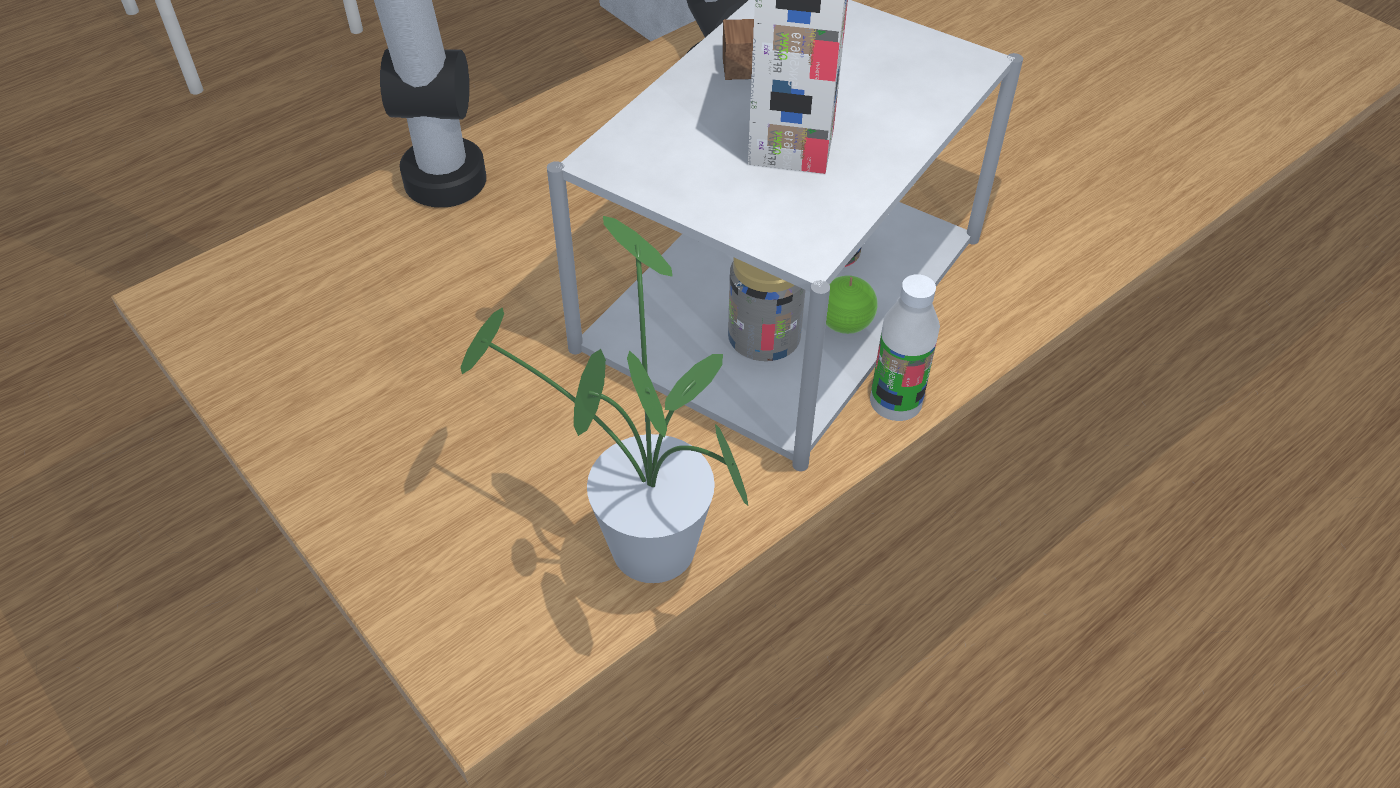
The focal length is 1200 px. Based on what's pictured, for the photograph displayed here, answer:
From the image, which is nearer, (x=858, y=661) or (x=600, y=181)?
(x=600, y=181)

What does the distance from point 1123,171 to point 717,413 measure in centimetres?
61.7

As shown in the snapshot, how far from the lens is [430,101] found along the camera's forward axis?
1.28 metres

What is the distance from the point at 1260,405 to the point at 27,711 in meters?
1.96

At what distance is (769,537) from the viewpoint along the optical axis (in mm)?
1092

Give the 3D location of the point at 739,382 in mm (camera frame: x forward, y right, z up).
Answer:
(1198, 39, 11)

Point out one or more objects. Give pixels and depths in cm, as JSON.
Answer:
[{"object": "jar", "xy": [763, 313], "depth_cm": 115.6}]

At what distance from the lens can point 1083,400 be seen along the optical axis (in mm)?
2038

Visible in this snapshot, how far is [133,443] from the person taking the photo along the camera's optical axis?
1.97 meters

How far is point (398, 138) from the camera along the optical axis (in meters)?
2.49

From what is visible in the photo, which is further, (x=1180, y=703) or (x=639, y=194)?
(x=1180, y=703)

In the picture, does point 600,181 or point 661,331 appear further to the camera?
point 661,331

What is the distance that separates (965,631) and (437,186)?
98.1 centimetres

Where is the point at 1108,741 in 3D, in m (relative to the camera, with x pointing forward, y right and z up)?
(1.645, 0.559, -0.476)

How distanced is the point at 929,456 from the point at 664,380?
87.2 centimetres

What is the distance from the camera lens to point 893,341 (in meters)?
1.10

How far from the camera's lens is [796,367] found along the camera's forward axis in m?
1.21

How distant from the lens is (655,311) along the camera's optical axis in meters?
1.26
